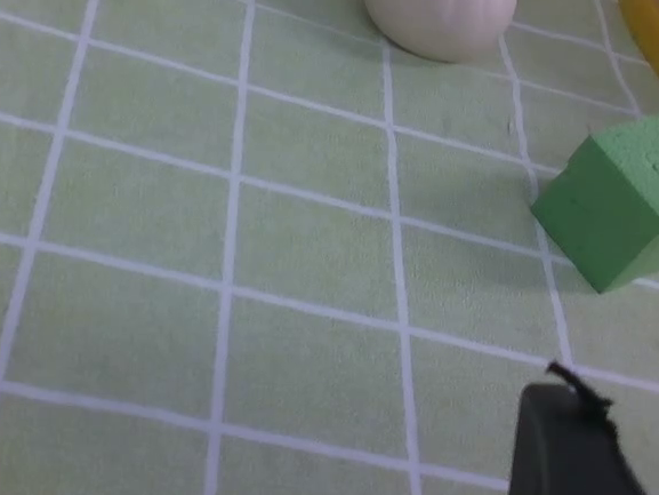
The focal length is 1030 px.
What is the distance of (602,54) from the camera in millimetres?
391

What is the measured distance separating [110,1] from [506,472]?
0.177 meters

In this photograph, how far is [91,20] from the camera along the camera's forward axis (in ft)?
0.979

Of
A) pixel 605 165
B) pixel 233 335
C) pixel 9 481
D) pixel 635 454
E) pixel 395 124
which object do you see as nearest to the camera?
pixel 9 481

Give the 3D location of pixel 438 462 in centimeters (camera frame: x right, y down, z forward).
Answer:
(2.5, 5.0, 24.3)

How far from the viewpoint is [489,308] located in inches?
11.11

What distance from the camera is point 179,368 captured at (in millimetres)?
233

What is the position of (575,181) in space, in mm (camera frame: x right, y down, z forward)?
(70, -19, 298)

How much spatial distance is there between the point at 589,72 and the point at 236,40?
0.138 meters

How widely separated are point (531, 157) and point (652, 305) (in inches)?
2.36

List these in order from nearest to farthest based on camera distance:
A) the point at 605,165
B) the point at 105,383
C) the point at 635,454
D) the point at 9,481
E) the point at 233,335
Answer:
the point at 9,481, the point at 105,383, the point at 233,335, the point at 635,454, the point at 605,165

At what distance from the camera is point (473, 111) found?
33.8 cm

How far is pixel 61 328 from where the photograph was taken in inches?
9.00

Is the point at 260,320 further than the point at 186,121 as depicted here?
No

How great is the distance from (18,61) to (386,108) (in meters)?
0.113

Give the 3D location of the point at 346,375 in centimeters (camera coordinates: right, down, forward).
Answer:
(0.4, 3.1, 25.0)

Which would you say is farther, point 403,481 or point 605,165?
point 605,165

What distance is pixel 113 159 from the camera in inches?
10.49

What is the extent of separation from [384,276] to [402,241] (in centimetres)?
1.5

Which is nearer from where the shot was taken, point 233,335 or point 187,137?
point 233,335

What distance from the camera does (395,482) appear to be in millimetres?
235

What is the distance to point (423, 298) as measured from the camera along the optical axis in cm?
27.5

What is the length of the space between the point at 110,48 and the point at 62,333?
0.331 ft
